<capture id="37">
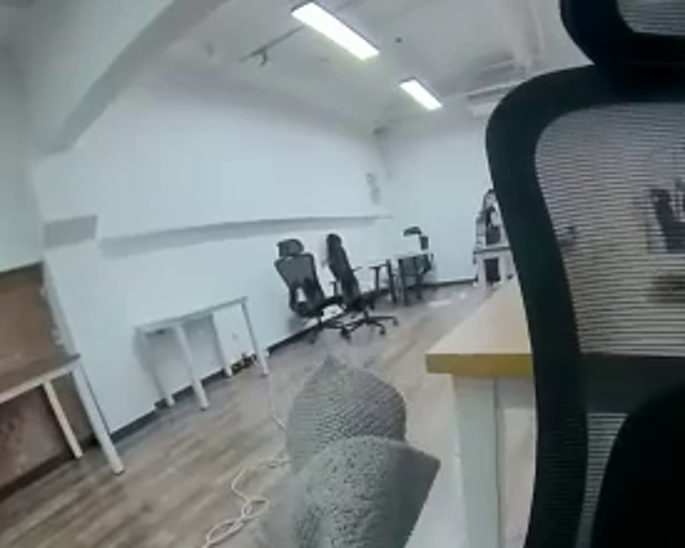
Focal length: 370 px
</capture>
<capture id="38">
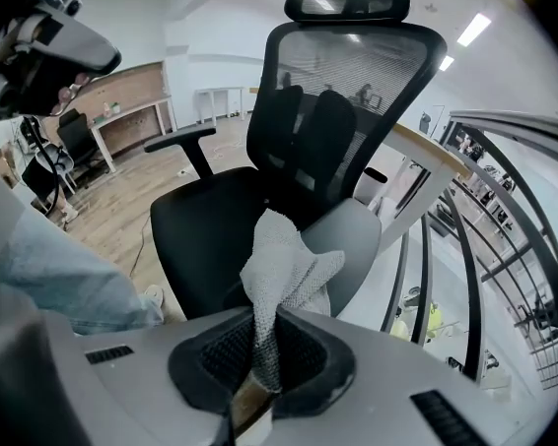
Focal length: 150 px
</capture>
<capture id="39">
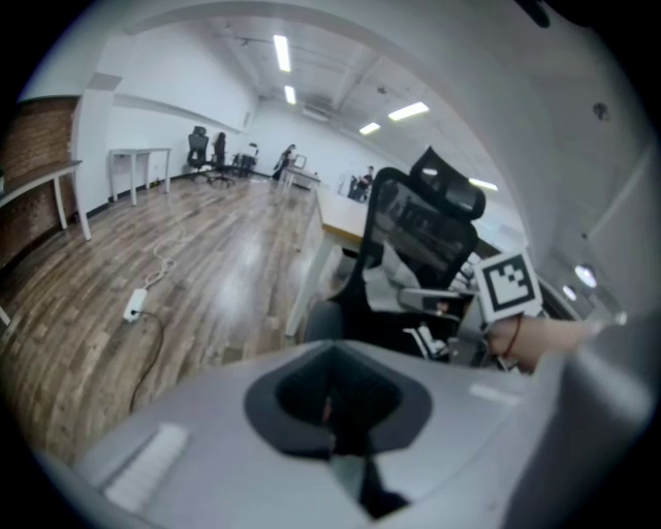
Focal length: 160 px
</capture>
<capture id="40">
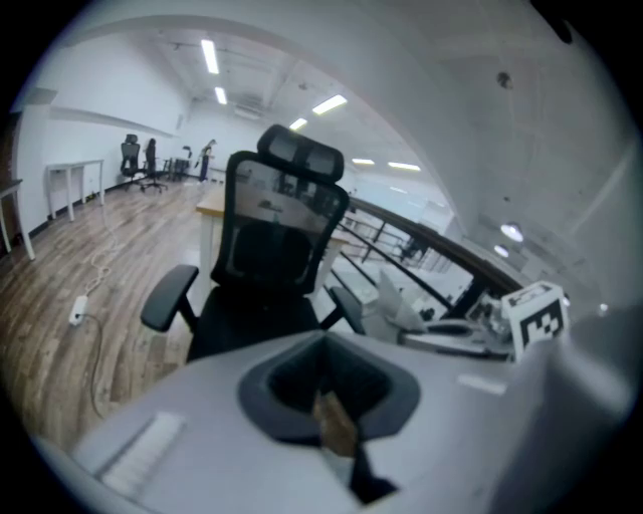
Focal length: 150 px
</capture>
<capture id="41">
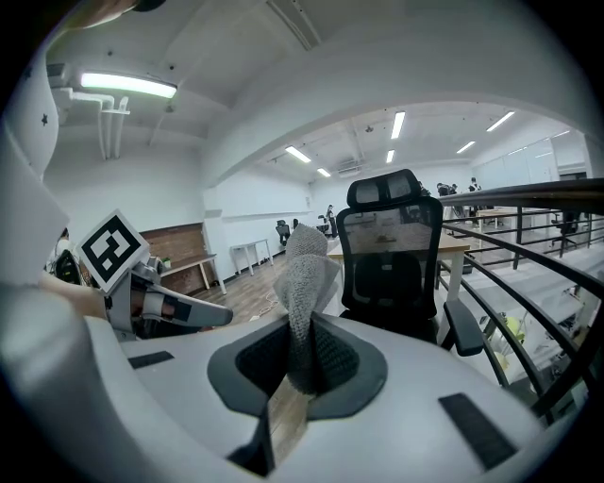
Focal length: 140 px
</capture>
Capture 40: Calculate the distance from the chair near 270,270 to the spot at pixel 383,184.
6.16 m

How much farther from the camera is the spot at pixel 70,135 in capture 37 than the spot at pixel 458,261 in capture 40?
1.77 m

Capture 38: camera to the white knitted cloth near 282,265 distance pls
0.11 m

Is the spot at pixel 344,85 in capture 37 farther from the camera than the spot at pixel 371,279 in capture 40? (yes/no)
Yes

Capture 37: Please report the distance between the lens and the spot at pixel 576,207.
0.29 m

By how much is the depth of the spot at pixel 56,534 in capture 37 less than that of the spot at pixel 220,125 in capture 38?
1.32 m

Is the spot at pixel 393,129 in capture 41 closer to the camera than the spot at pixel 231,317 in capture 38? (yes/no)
No

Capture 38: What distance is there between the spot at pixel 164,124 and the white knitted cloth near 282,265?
3.52 m

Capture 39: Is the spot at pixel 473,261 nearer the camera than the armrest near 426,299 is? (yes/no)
No

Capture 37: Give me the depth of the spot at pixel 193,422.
2.44 m

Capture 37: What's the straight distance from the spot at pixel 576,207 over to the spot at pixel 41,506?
2.67 m

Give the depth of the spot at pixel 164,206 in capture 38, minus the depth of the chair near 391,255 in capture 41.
-0.19 m

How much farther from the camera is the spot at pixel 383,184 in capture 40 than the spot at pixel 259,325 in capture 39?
4.49 m

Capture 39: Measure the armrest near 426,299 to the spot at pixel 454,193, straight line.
0.51 m

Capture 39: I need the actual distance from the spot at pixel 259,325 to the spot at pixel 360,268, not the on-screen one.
0.75 m

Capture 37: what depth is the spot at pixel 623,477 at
0.21 m

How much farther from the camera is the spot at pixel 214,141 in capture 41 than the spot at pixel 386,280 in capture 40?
1.97 m

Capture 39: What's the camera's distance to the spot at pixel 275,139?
4.28 m

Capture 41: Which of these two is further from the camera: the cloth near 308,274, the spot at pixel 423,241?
The spot at pixel 423,241

